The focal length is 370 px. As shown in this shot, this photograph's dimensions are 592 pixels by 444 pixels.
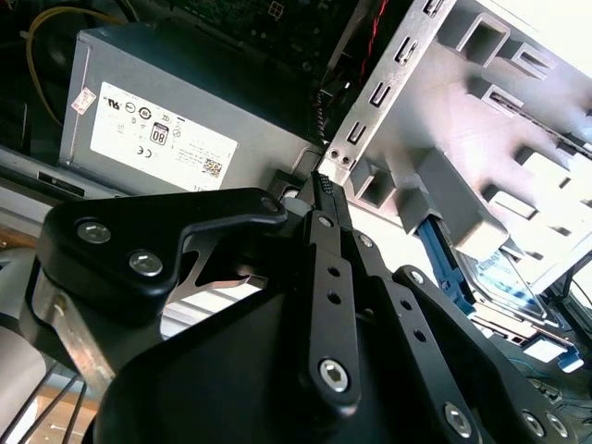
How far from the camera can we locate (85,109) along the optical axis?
200 millimetres

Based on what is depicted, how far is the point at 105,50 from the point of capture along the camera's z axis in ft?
0.601

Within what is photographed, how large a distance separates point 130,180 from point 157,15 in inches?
6.72

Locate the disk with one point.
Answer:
[508, 277]

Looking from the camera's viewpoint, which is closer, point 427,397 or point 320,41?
point 427,397

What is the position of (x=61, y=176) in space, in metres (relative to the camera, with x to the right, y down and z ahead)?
(-0.136, -0.026, 0.212)

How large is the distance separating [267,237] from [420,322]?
0.161 feet

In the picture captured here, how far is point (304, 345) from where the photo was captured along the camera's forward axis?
6.6 centimetres

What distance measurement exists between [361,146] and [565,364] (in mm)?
256

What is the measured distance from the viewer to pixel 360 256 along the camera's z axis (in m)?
0.114

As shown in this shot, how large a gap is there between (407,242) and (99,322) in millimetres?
395

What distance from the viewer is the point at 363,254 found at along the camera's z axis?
0.116 meters

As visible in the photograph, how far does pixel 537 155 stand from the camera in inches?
13.59

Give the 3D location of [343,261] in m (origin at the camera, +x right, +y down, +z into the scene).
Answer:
(0.013, 0.011, 0.101)

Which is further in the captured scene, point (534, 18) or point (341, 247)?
point (534, 18)

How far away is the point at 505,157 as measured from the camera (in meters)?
0.360

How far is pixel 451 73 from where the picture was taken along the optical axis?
0.323m

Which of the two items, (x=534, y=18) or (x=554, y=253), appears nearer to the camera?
(x=534, y=18)
